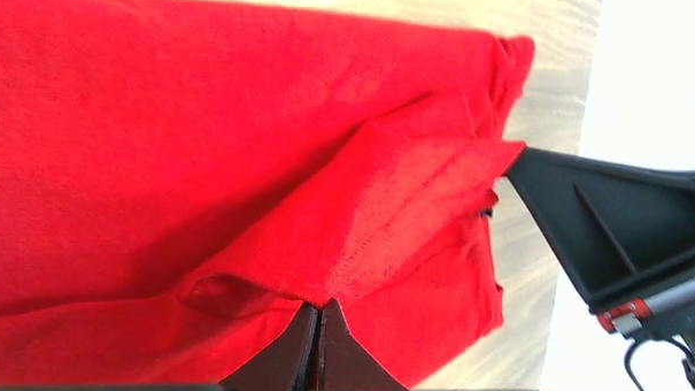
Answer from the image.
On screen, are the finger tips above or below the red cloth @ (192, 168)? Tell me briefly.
In the image, the finger tips are below the red cloth @ (192, 168).
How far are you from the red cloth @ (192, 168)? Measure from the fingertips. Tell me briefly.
The red cloth @ (192, 168) is 6.2 cm away.
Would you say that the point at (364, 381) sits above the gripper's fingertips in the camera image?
No.
